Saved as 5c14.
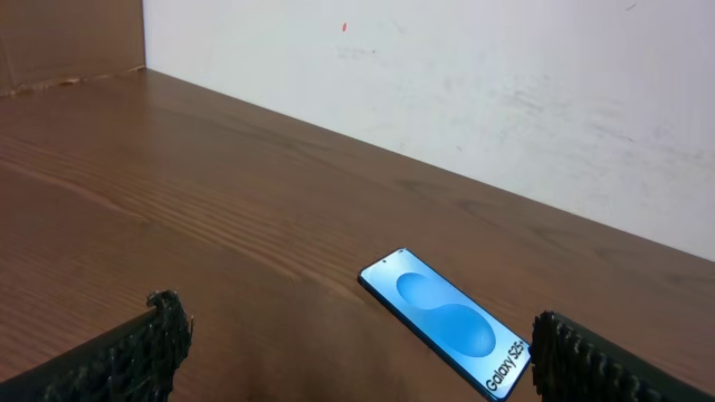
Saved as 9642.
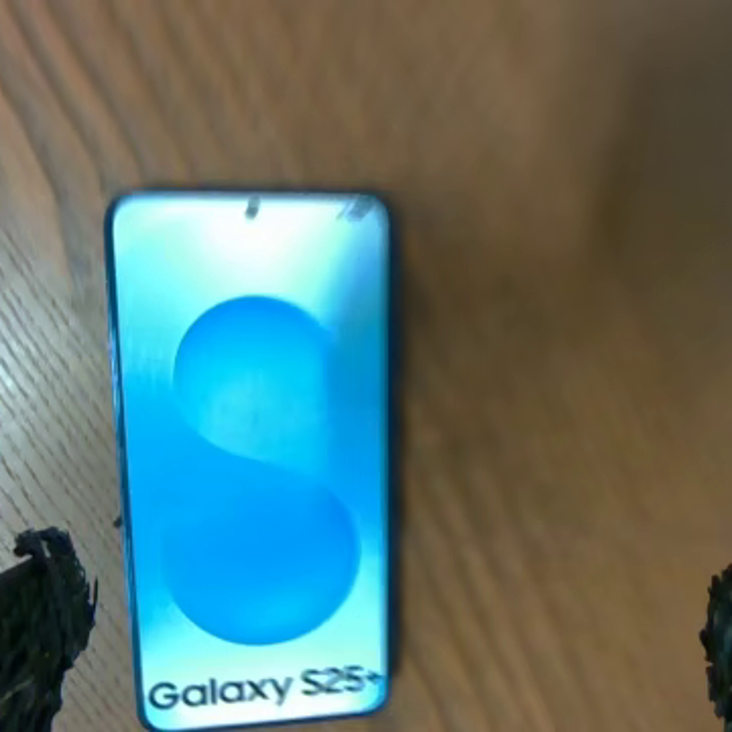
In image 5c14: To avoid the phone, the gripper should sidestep left.
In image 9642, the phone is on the left.
